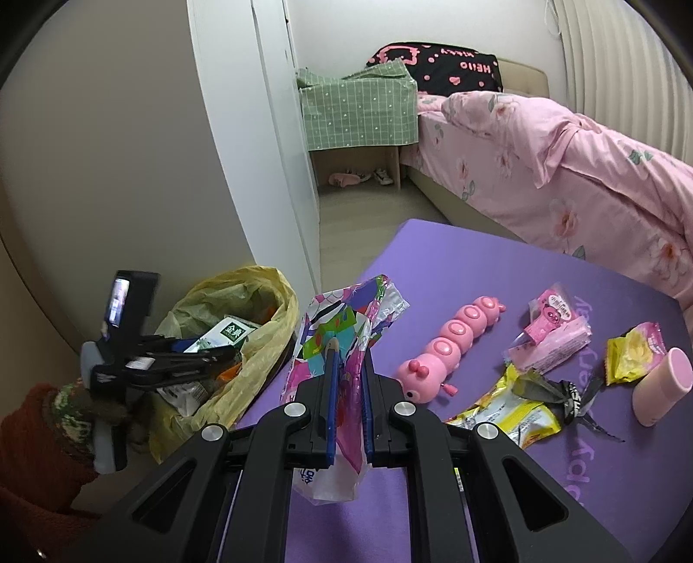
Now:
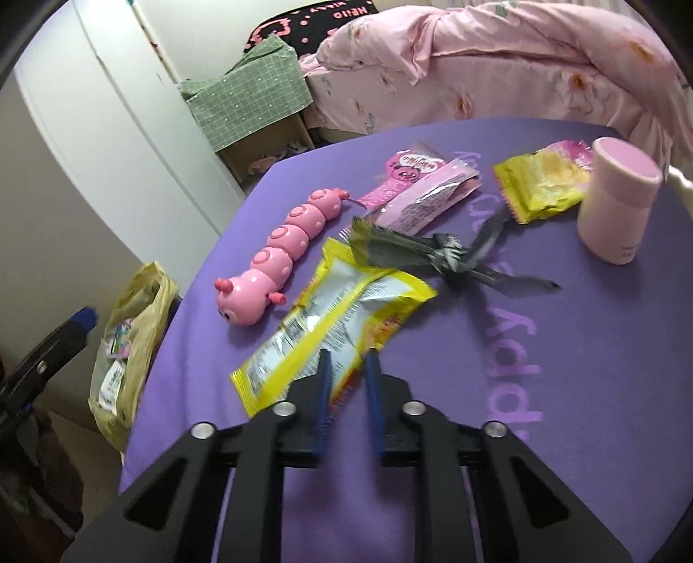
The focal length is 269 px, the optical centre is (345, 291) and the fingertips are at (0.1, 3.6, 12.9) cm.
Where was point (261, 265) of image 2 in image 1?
[444, 357]
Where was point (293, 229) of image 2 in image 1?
[468, 330]
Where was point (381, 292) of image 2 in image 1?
[539, 419]
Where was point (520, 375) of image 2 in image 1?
[580, 482]
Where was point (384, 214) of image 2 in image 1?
[538, 349]
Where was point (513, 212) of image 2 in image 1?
[606, 376]
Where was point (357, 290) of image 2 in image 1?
[523, 412]
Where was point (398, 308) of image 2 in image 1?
[542, 432]
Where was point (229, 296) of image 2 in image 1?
[423, 380]
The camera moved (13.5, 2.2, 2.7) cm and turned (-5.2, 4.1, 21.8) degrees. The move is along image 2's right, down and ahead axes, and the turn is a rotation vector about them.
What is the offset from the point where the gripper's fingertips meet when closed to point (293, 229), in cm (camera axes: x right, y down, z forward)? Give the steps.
Match in image 1: (468, 330)
Lens distortion: too large to triangulate
Estimated depth ~ 19.9 cm
Right of the camera ~ -4.0 cm
Down from the camera ~ -4.8 cm
From the fingertips = (right, down, depth) - fingertips = (-4.0, -4.8, 19.9) - (0.1, 3.6, 12.9) = (-4.1, -8.4, 7.0) cm
Between the fingers? no
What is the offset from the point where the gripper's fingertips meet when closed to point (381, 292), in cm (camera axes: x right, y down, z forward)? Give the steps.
Match in image 1: (539, 419)
Lens distortion: too large to triangulate
Estimated depth ~ 13.7 cm
Right of the camera = (x - centre x) * depth / focal length = (381 - 345) * 13.7 / 269 = 1.8 cm
Down from the camera = (y - centre y) * depth / focal length = (292 - 291) * 13.7 / 269 = 0.1 cm
From the fingertips = (right, down, depth) - fingertips = (1.8, 0.1, 13.7) - (0.1, 3.6, 12.9) = (1.7, -3.5, 0.8) cm
Between the fingers? no
